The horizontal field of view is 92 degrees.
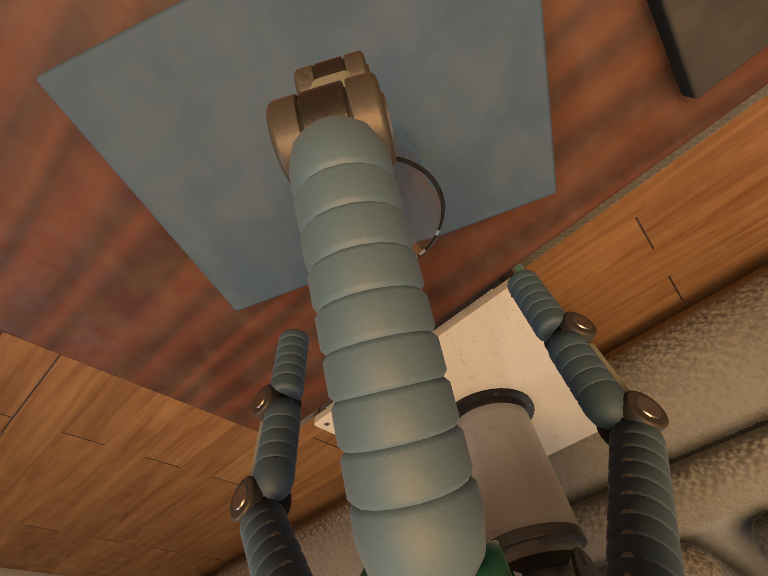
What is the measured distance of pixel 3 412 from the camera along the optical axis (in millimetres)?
1092

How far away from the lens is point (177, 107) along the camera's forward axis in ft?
0.827

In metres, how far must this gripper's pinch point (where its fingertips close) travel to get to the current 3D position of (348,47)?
0.158

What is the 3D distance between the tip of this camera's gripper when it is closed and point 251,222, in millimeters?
180

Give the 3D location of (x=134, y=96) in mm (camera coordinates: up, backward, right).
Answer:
(127, -246, -166)

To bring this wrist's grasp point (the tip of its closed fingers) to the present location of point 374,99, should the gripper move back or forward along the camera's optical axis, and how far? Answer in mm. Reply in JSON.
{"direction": "back", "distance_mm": 121}

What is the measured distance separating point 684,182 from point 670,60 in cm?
73.1

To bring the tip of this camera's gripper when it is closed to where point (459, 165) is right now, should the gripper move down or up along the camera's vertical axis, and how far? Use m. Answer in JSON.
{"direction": "up", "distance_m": 0.083}

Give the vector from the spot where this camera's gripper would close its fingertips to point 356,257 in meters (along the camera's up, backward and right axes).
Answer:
(-0.012, 0.130, -0.006)

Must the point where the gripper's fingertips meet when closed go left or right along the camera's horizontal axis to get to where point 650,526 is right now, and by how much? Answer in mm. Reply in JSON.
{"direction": "right", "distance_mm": 63}

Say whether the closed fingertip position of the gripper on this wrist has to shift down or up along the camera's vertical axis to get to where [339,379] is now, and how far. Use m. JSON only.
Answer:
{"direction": "down", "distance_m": 0.026}

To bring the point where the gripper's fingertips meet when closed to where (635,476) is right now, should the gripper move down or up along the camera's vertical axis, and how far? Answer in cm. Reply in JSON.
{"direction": "down", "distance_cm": 6.9}

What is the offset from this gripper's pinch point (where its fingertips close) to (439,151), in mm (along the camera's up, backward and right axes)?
(91, -113, 41)

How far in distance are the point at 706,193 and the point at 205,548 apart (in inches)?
96.22

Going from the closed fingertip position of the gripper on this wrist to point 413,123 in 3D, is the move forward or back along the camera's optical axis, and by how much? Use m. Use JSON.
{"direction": "forward", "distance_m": 0.098}

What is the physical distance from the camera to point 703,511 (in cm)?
85.1

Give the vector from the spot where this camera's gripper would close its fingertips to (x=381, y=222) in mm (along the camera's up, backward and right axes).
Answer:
(-7, 128, -3)

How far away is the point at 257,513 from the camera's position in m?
0.128

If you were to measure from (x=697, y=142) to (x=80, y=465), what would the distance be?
2.020m

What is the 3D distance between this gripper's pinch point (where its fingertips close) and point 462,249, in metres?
0.219
